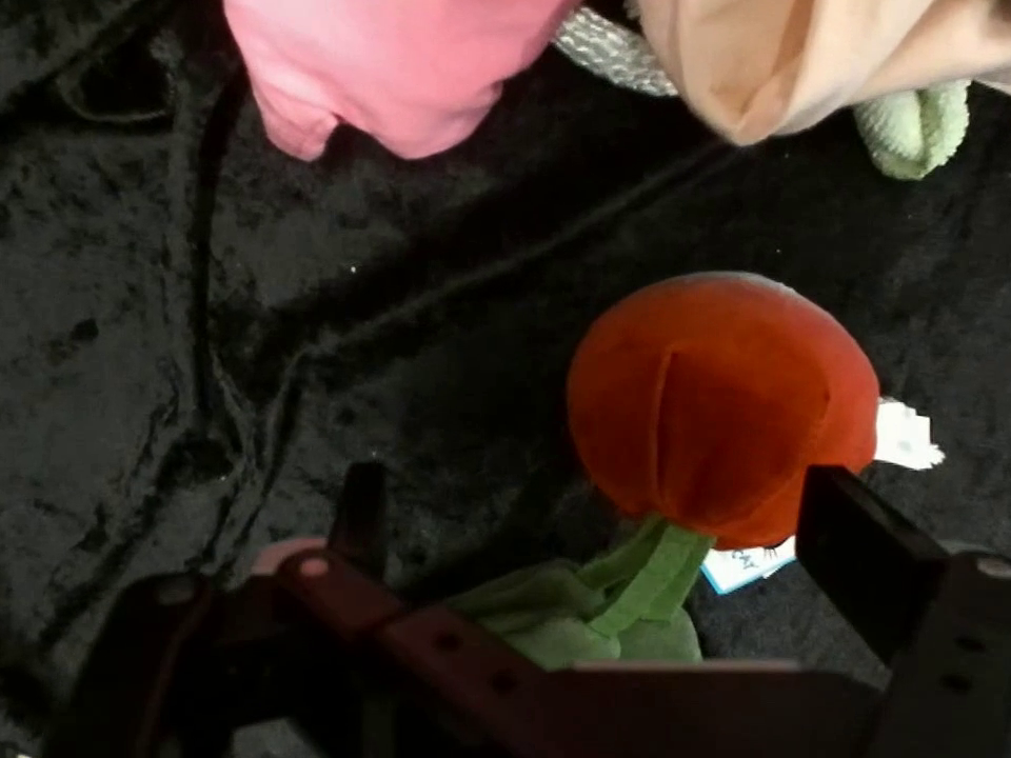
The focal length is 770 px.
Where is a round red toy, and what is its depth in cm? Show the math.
Pixel: (720, 375)
Endpoints: (614, 502), (821, 309)
Size in pixels = √((821 - 614)² + (502 - 309)²) = 283 px
Real size ≈ 7.3 cm
Distance from the camera = focal length × real size / size in pixels = 770 × 7.3 / 283 = 19.9 cm
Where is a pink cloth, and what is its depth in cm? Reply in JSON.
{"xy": [392, 66], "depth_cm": 18.5}
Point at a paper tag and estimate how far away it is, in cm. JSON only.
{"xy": [734, 566], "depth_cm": 26.7}
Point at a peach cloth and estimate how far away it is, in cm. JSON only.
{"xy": [771, 61], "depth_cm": 16.6}
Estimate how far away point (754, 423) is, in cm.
18.4
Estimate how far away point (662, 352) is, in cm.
19.4
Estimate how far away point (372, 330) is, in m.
0.24
